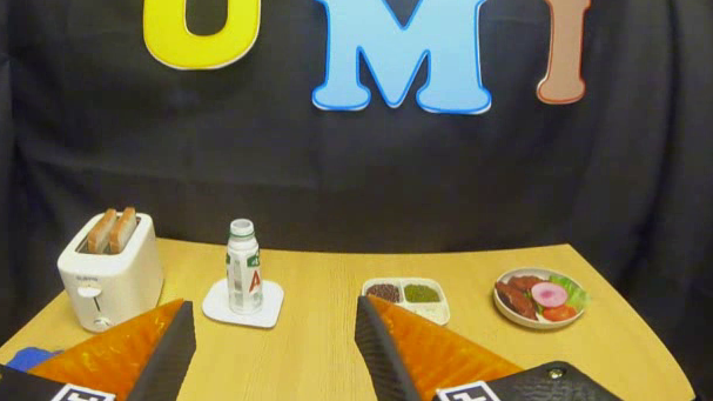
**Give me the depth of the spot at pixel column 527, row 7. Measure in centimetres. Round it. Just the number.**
48

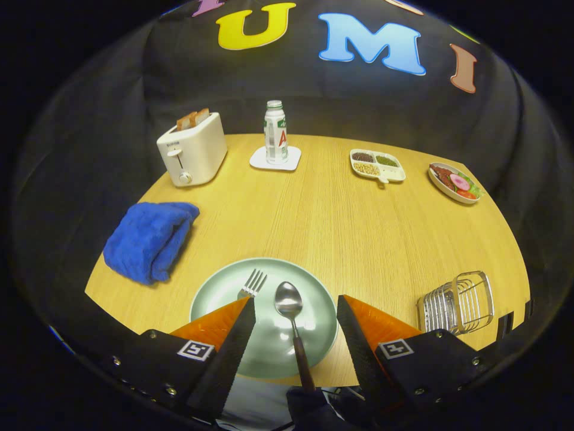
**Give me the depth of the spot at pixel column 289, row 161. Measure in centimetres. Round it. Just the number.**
46

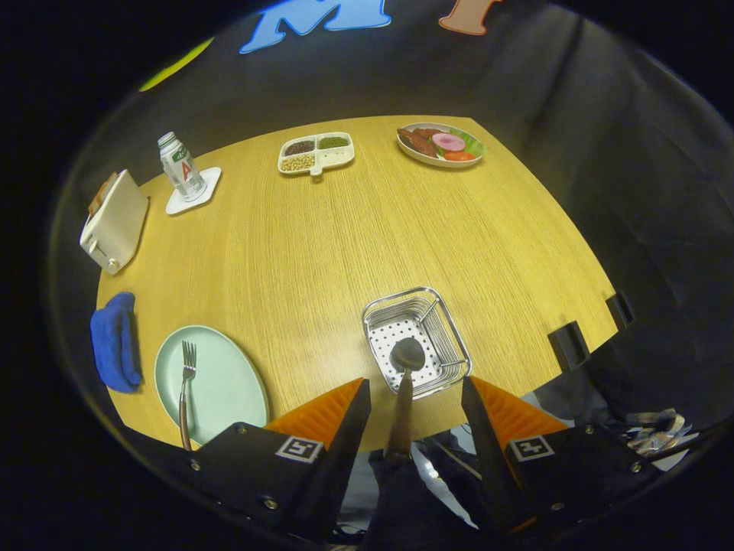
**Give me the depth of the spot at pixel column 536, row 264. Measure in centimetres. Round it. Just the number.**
31

